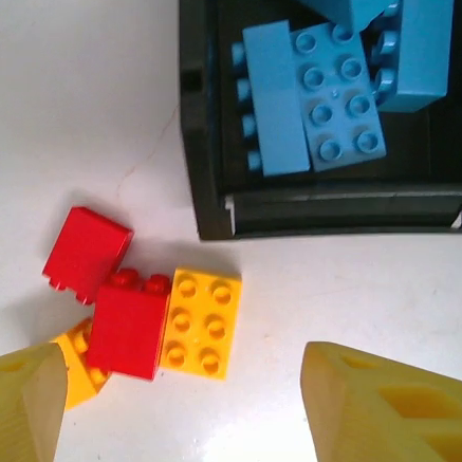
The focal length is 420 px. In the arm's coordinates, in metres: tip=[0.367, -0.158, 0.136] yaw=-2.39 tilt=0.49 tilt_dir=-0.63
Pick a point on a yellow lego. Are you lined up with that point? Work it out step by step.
Yellow lego: at (204, 299)
Going straight down, the gripper lands at: (205, 292)
Gap right in the picture ≈ -0.001 m
Gap up in the picture ≈ -0.002 m
Picture right, in the arm's axes = (cos(yaw), sin(yaw)) = (cos(-2.39), sin(-2.39)) = (-0.731, -0.683)
Picture up, in the arm's axes = (-sin(yaw), cos(yaw)) = (0.683, -0.731)
Move = gap right * picture right + gap up * picture up = -0.001 * (-0.731, -0.683) + (-0.002) * (0.683, -0.731) = (-0.001, 0.002) m
New position = tip + move = (0.367, -0.158) + (-0.001, 0.002) = (0.366, -0.156) m
Distance to move = sqrt((-0.001)^2 + 0.002^2) = 0.002 m
Lined up (within 0.02 m)? 0.002 < 0.02, so yes
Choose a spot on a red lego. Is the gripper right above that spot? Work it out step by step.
Red lego: at (92, 244)
Going straight down, the gripper lands at: (205, 292)
Gap right in the picture ≈ -0.055 m
Gap up in the picture ≈ 0.023 m
Picture right, in the arm's axes = (cos(yaw), sin(yaw)) = (cos(-2.39), sin(-2.39)) = (-0.731, -0.683)
Picture up, in the arm's axes = (-sin(yaw), cos(yaw)) = (0.683, -0.731)
Move = gap right * picture right + gap up * picture up = -0.055 * (-0.731, -0.683) + 0.023 * (0.683, -0.731) = (0.056, 0.021) m
New position = tip + move = (0.367, -0.158) + (0.056, 0.021) = (0.423, -0.137) m
Distance to move = sqrt(0.056^2 + 0.021^2) = 0.060 m
Lined up (within 0.02 m)? 0.060 >= 0.02, so no
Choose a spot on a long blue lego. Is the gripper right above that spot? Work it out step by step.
Long blue lego: at (411, 52)
Going straight down, the gripper lands at: (205, 292)
Gap right in the picture ≈ 0.086 m
Gap up in the picture ≈ 0.100 m
Picture right, in the arm's axes = (cos(yaw), sin(yaw)) = (cos(-2.39), sin(-2.39)) = (-0.731, -0.683)
Picture up, in the arm's axes = (-sin(yaw), cos(yaw)) = (0.683, -0.731)
Move = gap right * picture right + gap up * picture up = 0.086 * (-0.731, -0.683) + 0.100 * (0.683, -0.731) = (0.005, -0.132) m
New position = tip + move = (0.367, -0.158) + (0.005, -0.132) = (0.372, -0.290) m
Distance to move = sqrt(0.005^2 + (-0.132)^2) = 0.132 m
Lined up (within 0.02 m)? 0.132 >= 0.02, so no
